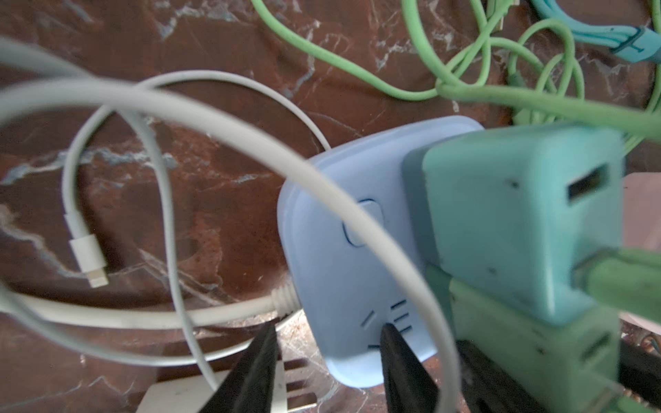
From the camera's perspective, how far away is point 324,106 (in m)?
0.107

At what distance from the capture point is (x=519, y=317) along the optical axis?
60 mm

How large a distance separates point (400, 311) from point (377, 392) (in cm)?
8.1

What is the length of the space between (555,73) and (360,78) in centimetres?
12.9

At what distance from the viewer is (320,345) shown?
9.0 centimetres

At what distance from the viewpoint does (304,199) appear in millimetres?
78

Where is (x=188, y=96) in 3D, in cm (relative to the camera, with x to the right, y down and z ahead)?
(-5.6, -4.1, 9.3)

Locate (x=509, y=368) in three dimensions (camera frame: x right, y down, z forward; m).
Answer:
(0.054, 0.046, 0.069)

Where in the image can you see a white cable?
(322, 179)

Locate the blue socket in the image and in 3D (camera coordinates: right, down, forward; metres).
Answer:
(332, 279), at (0.001, 0.025, 0.085)

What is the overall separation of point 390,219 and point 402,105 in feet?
0.202

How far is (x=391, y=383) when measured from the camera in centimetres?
8.1

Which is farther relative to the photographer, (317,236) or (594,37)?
(594,37)

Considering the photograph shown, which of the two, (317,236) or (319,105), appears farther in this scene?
(319,105)

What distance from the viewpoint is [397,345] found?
0.079 metres

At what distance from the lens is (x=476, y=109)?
5.11 inches

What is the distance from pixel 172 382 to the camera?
10.5cm

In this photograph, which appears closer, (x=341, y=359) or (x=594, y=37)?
(x=341, y=359)

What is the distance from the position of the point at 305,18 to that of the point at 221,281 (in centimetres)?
11.6
